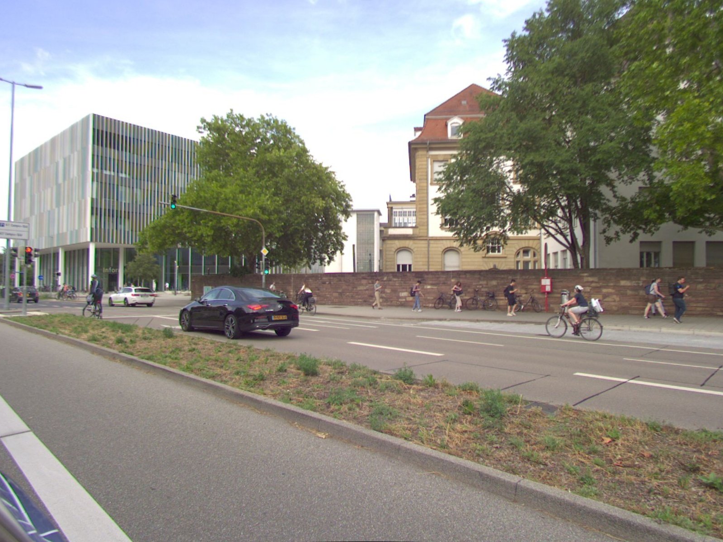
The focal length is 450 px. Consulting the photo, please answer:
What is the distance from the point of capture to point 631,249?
28873 millimetres

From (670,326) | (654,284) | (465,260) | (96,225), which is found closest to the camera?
(670,326)

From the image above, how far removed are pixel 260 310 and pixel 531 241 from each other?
36839mm

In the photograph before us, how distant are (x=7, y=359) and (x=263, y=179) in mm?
29787

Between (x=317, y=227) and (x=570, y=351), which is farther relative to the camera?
(x=317, y=227)

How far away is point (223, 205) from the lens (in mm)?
31687

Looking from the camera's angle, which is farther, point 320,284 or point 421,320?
point 320,284

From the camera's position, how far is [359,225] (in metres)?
70.5

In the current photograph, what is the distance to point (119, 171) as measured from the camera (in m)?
75.0

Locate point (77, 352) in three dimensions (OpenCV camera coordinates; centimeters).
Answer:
(-582, 163, 937)

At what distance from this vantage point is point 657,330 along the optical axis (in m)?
16.2

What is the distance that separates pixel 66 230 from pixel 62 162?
12179 mm

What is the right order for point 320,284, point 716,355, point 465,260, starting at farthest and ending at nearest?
point 465,260 → point 320,284 → point 716,355

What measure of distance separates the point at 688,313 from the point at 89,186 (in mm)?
78850

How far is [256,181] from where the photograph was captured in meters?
35.0

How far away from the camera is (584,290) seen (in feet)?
73.9

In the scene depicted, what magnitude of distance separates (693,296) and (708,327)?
5.22 m

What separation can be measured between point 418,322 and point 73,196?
76457 mm

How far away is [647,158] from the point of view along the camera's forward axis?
18.2 metres

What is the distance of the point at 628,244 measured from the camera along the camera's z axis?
2891 cm

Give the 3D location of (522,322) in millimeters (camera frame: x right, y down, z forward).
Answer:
(7045, 2207, 19579)

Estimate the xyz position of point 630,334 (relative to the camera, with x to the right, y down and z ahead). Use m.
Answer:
(9.62, 2.18, 15.94)

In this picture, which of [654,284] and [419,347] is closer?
[419,347]
